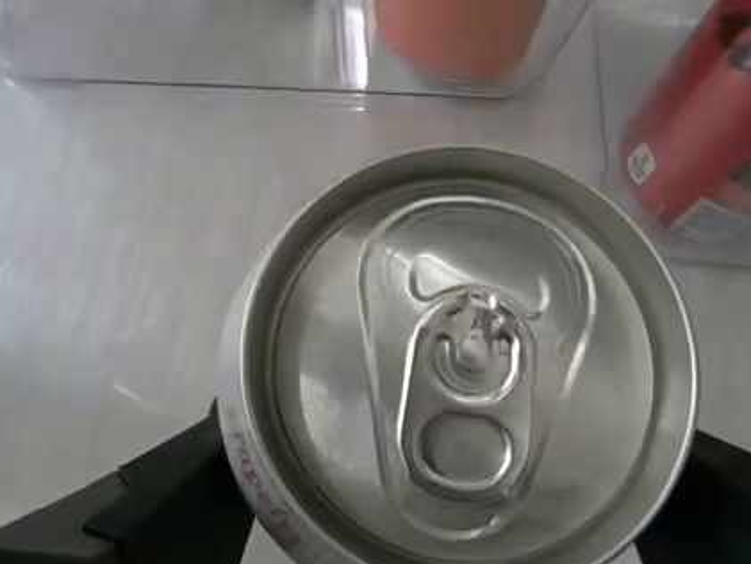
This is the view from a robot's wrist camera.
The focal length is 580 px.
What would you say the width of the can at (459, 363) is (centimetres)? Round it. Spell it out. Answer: six centimetres
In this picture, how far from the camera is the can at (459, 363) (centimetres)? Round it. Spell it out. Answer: seven centimetres
